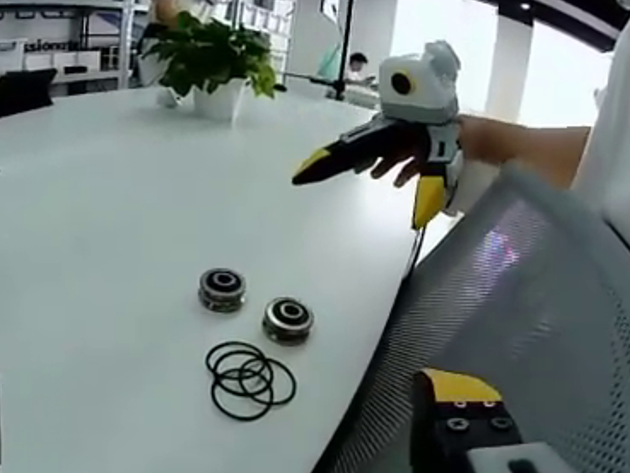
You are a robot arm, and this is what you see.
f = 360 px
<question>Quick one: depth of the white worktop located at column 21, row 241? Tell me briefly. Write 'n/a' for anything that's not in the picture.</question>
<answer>Roughly 29.3 cm.</answer>
